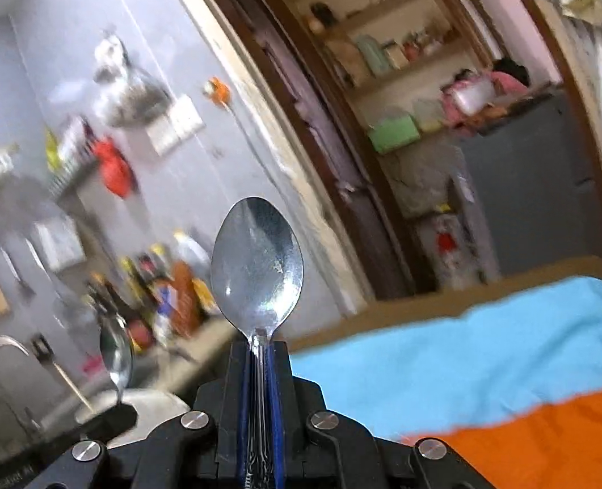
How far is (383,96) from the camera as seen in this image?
1.846 metres

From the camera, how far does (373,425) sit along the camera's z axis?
0.302 m

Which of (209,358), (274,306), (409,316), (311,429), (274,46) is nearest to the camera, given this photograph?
(311,429)

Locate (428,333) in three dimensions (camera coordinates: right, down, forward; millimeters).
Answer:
(148, 98, 372)

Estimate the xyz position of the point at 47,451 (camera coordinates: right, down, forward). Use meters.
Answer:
(-0.112, 0.095, 0.106)

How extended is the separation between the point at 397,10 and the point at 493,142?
1.276 metres

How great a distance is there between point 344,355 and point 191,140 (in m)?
0.664

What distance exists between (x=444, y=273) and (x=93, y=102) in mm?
1679

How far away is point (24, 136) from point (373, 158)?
5.415ft

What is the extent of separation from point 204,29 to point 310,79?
0.692m

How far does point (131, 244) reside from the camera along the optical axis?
1.038 meters

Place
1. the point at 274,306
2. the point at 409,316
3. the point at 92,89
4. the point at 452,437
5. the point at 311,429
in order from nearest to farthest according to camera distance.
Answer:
the point at 311,429, the point at 274,306, the point at 452,437, the point at 409,316, the point at 92,89

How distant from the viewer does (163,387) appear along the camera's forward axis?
0.610m

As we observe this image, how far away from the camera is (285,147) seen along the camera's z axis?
763 millimetres

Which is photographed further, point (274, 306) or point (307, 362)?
point (307, 362)

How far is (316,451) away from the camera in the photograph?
2.76 inches

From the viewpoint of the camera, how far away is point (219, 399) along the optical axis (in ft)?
0.282

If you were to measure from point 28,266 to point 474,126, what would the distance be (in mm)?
1531

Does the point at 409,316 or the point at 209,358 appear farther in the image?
the point at 209,358

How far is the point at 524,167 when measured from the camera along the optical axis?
0.876m

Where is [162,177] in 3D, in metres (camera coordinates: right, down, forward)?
(-0.377, -0.190, 0.899)

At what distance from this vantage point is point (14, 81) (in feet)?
2.955

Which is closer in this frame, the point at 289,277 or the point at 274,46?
the point at 289,277
